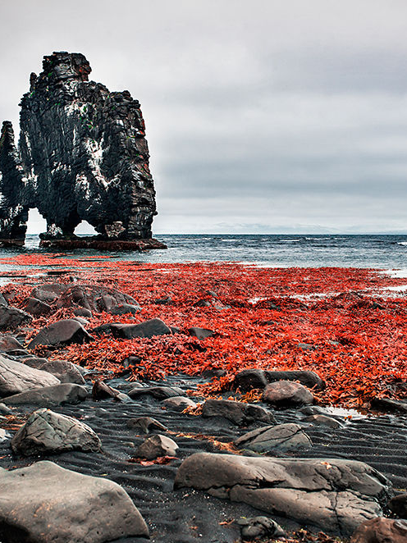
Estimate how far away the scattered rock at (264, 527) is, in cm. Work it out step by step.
Opposite edges: (240, 534), (285, 531)
True span ≈ 29.8 cm
Span in the image = √((285 - 240)² + (534 - 531)²) = 45 px
Focal length ≈ 460 px
Distance = focal length × true span / span in the image = 460 × 29.8 / 45 = 304.6 cm
